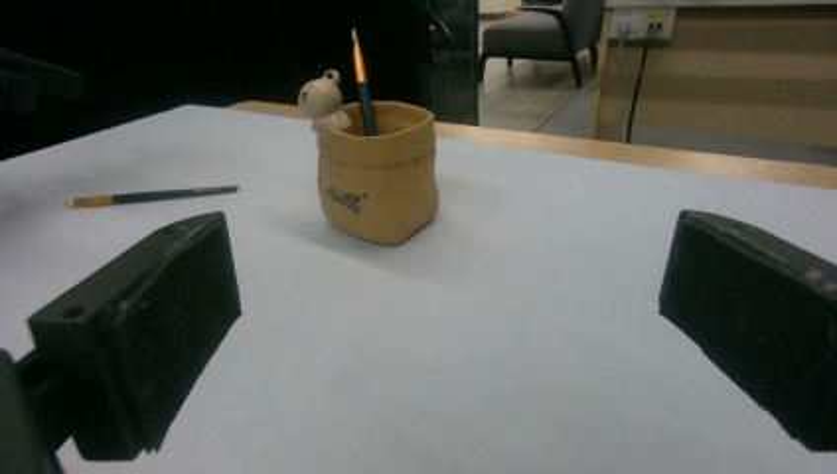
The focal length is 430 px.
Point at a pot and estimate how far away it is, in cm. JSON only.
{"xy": [380, 172], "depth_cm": 26.0}
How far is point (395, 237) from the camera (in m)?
0.28
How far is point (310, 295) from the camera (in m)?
0.25
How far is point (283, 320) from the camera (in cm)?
23.6
